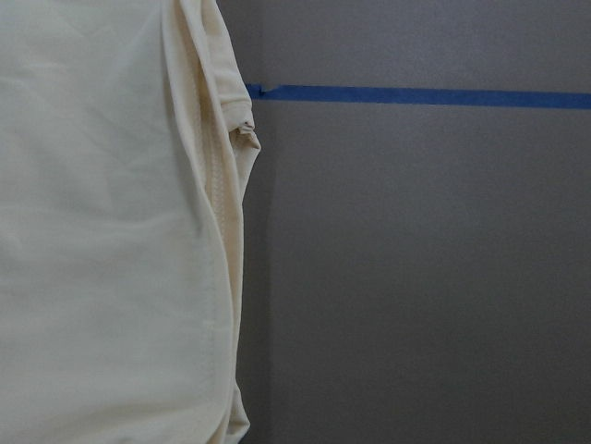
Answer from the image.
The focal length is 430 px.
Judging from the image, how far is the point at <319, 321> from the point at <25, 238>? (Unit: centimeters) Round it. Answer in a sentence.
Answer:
The distance from the point at <319, 321> to the point at <25, 238> is 17cm.
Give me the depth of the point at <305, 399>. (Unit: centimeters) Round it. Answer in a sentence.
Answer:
Judging by eye, the point at <305, 399> is 22cm from the camera.
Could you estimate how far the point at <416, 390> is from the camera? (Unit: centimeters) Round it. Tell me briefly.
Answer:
The point at <416, 390> appears at a camera distance of 22cm.
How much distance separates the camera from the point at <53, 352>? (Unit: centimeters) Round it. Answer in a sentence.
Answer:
From the viewpoint of this photo, the point at <53, 352> is 23cm away.
